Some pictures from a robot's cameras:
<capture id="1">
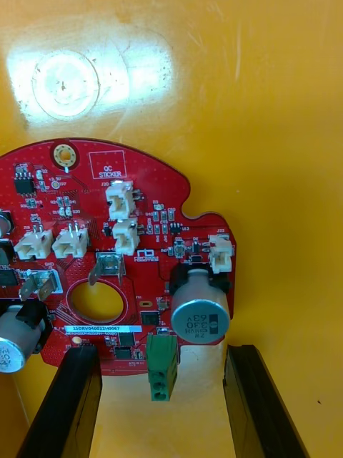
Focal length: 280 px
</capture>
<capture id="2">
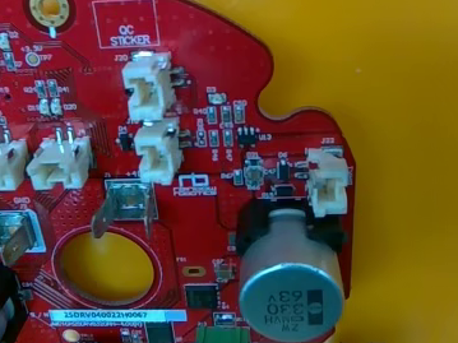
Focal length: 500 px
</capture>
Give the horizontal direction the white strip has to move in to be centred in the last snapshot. right
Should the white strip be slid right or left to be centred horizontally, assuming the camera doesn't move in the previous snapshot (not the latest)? right
